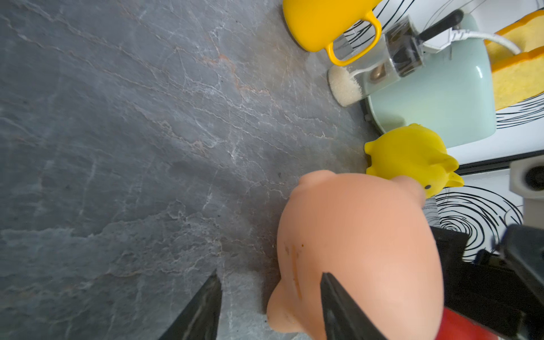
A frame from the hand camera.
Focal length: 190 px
Is the closest approach of the TCP's axis to the pink piggy bank seen at (354,230) within 0.03 meters? (yes/no)

No.

how far from the yellow piggy bank seen at (408,152) are the gripper tips right now

About 0.284 meters.

How far does the TCP still need to travel forward to reach the level of the pink piggy bank seen at (354,230)?

0.015 meters from the fingertips.

